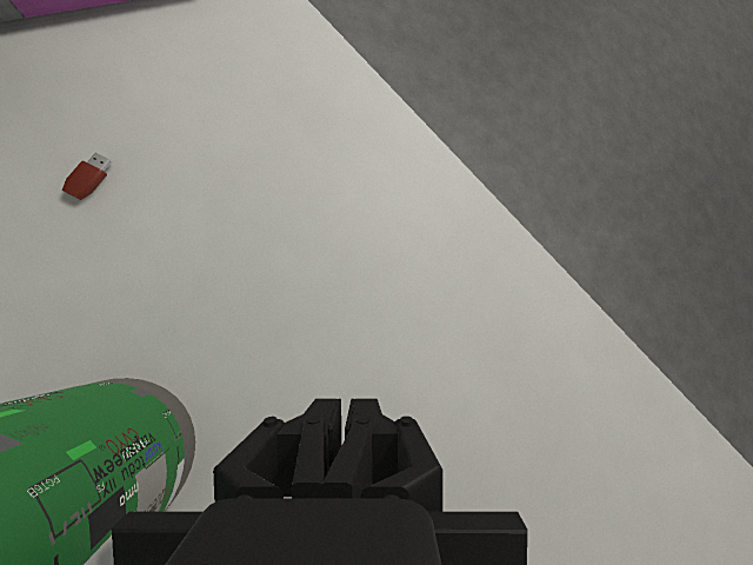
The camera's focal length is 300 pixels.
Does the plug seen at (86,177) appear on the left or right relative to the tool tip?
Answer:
left
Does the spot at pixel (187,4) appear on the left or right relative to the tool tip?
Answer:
left
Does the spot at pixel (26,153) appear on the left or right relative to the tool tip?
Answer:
left
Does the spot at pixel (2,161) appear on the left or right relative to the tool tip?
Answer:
left
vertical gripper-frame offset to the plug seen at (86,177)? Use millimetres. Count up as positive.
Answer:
111
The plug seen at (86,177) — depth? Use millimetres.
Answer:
150
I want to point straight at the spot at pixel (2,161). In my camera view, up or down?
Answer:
up
